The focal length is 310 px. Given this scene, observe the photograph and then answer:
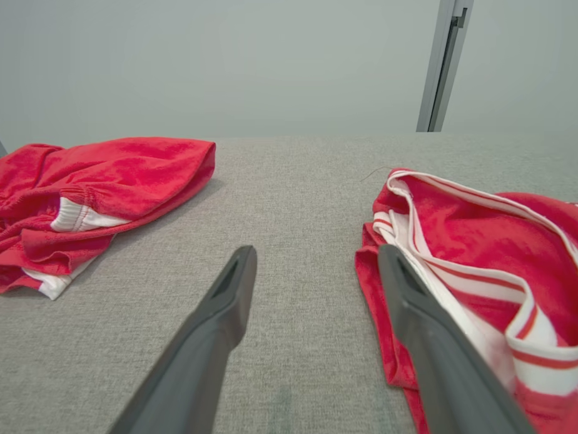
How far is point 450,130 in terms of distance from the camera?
2.316 feet

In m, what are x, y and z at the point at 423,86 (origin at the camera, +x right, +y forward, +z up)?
(0.289, 0.645, 0.282)

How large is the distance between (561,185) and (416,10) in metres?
0.47

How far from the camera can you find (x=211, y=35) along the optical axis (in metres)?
0.61

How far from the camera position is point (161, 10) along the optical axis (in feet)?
1.95

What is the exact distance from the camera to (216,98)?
67.9 cm

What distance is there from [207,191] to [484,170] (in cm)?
27.8

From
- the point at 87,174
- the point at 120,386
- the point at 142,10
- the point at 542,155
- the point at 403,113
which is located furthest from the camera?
the point at 403,113

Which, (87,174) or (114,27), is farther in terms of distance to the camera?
(114,27)

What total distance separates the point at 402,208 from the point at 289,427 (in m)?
0.14

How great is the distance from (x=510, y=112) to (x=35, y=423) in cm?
89.0

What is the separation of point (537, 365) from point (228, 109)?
2.281 ft

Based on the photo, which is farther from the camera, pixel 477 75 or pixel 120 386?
pixel 477 75

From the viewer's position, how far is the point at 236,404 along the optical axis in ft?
0.48

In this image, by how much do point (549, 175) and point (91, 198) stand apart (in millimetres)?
408

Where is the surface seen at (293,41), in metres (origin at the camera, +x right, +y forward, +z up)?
(0.008, 0.611, 0.342)

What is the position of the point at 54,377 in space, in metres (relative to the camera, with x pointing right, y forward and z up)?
(-0.125, 0.168, -0.086)

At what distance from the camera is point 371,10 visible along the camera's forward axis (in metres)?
0.57

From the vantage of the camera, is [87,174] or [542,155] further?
[542,155]

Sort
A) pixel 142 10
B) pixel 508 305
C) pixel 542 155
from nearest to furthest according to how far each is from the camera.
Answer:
pixel 508 305 < pixel 542 155 < pixel 142 10

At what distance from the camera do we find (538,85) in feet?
2.05

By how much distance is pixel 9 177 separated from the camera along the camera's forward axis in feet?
0.97

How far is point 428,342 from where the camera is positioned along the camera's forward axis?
0.07m
